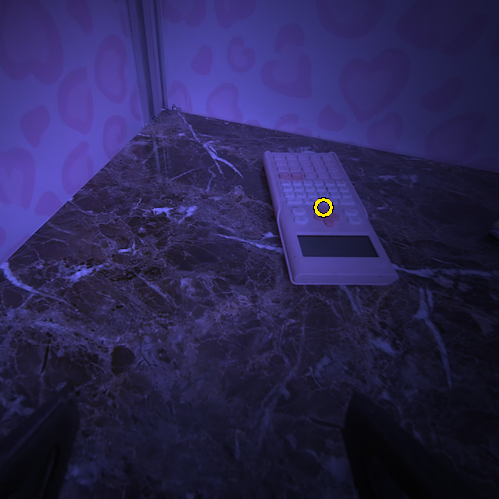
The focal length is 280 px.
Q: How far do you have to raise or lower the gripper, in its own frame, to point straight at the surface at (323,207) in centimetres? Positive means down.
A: -0.2
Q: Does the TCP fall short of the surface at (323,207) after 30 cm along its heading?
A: nope
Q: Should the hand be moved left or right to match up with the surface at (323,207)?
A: right
